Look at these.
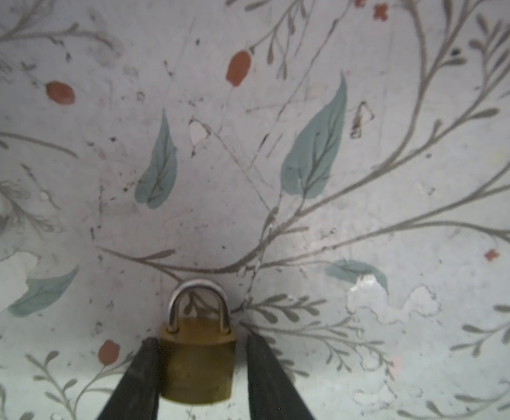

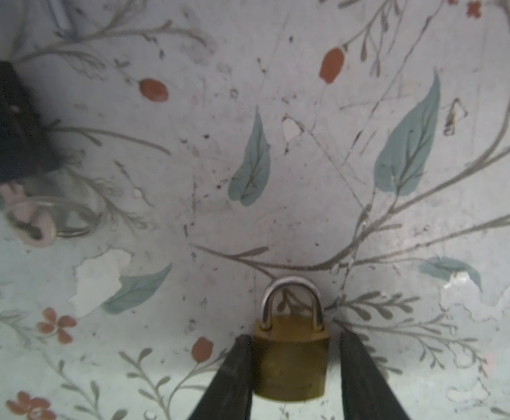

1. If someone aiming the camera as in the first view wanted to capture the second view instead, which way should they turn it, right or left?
Left.
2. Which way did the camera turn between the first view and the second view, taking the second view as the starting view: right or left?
Right.
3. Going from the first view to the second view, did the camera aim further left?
Yes.
